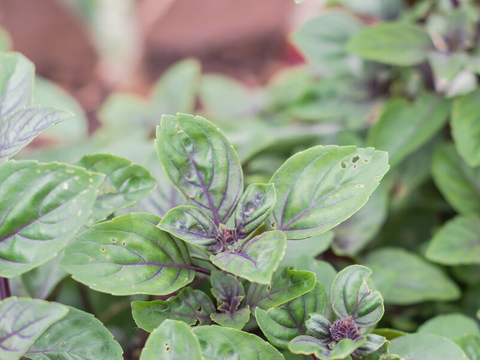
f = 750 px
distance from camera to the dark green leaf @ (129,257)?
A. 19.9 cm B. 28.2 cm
B
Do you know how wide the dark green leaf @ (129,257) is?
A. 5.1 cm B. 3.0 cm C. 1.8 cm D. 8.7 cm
B
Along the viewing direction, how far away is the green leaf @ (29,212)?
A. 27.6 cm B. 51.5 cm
A
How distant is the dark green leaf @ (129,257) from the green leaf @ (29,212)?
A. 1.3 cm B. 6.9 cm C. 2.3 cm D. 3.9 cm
D
